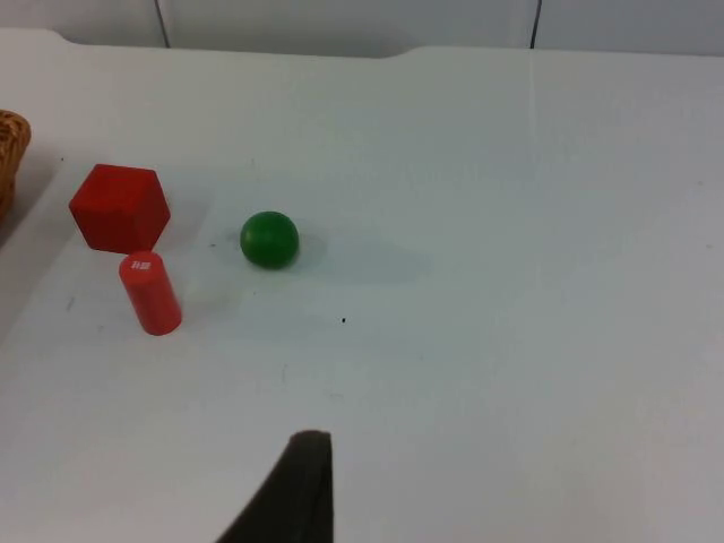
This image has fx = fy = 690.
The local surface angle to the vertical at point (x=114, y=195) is 88 degrees.
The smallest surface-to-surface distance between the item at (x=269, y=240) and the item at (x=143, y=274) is 6 centimeters.
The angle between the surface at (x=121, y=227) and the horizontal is 87 degrees.
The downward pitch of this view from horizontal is 47 degrees.
